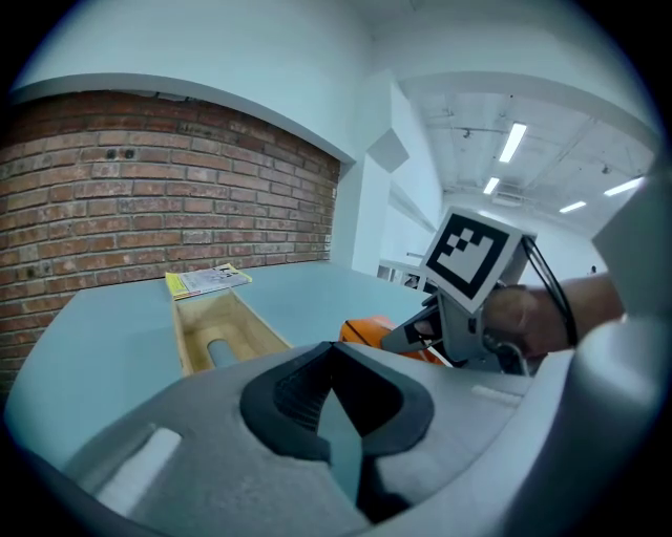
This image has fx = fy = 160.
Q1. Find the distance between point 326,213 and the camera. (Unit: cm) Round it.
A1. roughly 100 cm

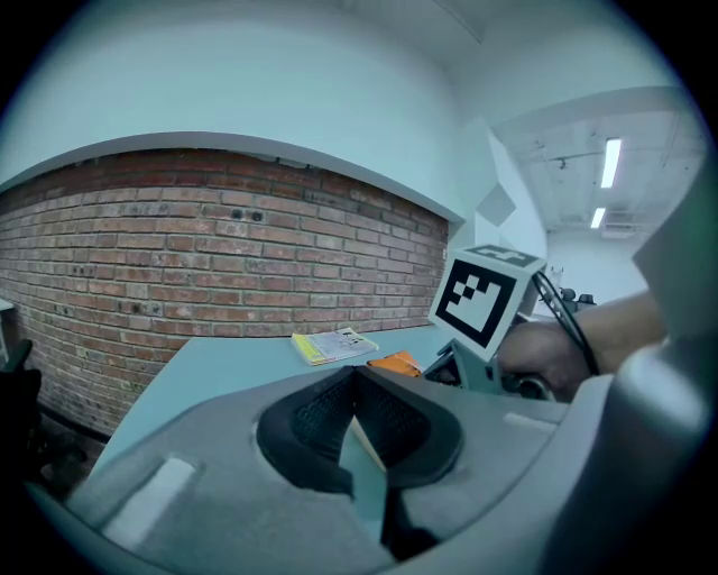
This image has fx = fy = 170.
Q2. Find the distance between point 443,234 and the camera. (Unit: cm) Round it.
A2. roughly 100 cm

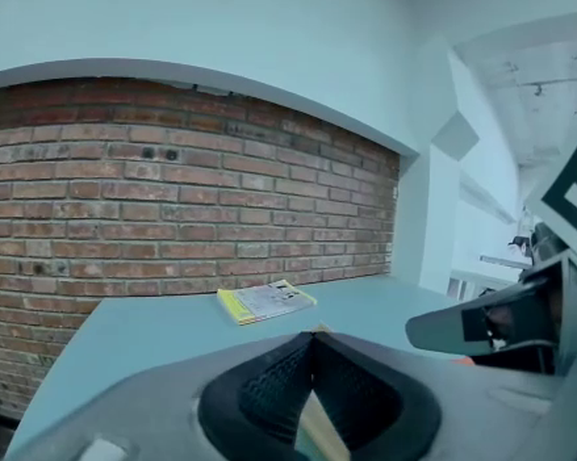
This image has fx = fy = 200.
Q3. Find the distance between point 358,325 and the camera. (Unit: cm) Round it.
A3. roughly 48 cm

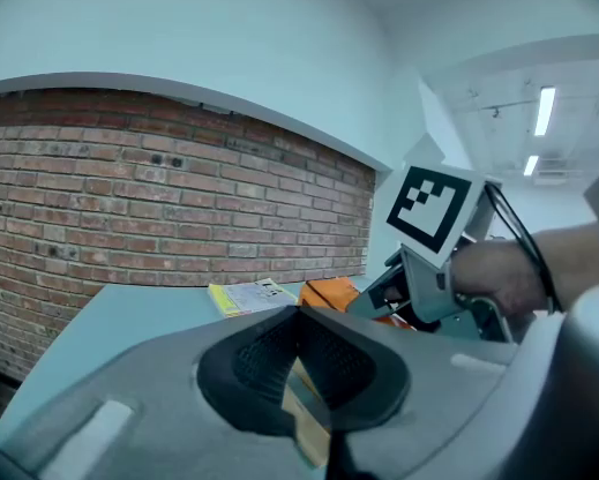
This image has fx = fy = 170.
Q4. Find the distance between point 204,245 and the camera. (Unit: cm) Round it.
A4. roughly 59 cm

